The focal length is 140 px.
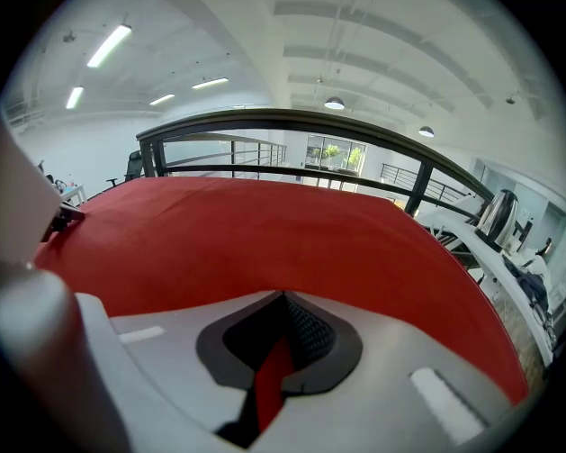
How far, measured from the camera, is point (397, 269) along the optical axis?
0.496ft

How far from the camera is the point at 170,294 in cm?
10.6

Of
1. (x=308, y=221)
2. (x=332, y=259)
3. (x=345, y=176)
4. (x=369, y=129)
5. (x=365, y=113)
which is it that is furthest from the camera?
(x=365, y=113)

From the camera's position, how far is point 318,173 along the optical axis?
0.554 metres

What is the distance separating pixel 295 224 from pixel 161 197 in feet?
1.241

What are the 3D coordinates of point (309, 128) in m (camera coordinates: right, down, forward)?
(0.101, -0.371, 0.443)

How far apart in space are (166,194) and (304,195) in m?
0.408

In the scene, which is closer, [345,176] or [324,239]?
[324,239]

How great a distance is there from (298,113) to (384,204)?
44.3 centimetres

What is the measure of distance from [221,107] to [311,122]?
228.33 inches

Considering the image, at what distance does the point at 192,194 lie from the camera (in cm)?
32.8

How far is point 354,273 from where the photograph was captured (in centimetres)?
14.8

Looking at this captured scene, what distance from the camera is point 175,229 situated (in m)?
0.195

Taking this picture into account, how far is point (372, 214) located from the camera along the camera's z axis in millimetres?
296

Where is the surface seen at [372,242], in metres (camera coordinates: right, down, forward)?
(0.150, 0.027, 0.202)

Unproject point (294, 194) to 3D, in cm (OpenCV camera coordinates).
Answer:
(3.2, -9.0, 37.1)

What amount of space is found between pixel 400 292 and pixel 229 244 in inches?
8.91

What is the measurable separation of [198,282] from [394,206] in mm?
542

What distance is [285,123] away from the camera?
44.3 centimetres

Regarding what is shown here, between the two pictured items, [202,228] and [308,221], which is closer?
[202,228]

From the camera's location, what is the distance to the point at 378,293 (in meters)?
0.123

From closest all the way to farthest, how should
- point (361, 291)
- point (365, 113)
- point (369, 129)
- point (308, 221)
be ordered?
point (361, 291) → point (308, 221) → point (369, 129) → point (365, 113)

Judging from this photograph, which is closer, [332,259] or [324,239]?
[332,259]
